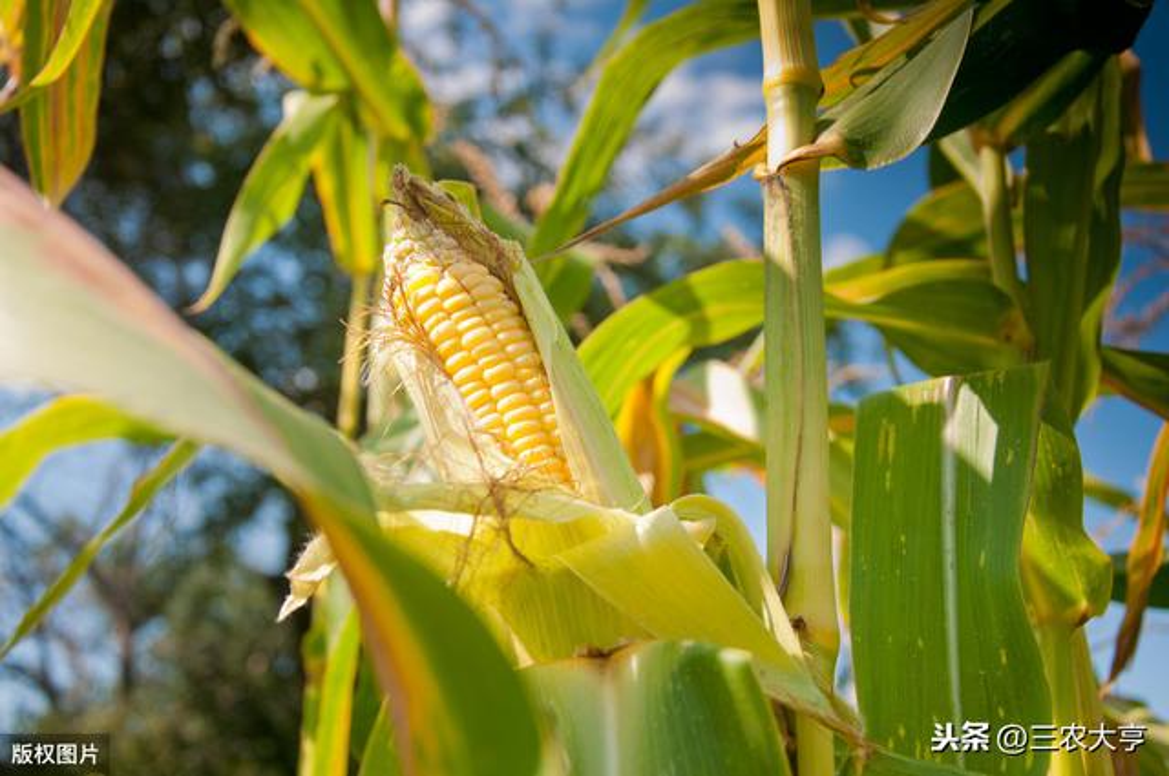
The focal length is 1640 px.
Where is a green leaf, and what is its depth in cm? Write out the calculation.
Location: (737, 307)
Opposite edges: (583, 344), (1014, 311)
Apparent span = √((1014 − 583)² + (344 − 311)²) = 432 px
Physical span ≈ 23.6 cm
Distance from the camera = focal length × physical span / apparent span = 1640 × 23.6 / 432 = 89.6 cm
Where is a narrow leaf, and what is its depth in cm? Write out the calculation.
Location: (1074, 238)
Opposite edges: (1063, 413), (1104, 70)
Apparent span = √((1104 − 1063)² + (413 − 70)²) = 345 px
Physical span ≈ 18.0 cm
Distance from the camera = focal length × physical span / apparent span = 1640 × 18.0 / 345 = 85.6 cm
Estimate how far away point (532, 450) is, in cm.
66.7
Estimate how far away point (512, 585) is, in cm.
61.7
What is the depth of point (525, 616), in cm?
62.1
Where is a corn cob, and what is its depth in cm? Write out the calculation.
Location: (477, 340)
Opposite edges: (400, 187), (565, 482)
Apparent span = √((565 − 400)² + (482 − 187)²) = 338 px
Physical span ≈ 14.0 cm
Distance from the camera = focal length × physical span / apparent span = 1640 × 14.0 / 338 = 67.9 cm
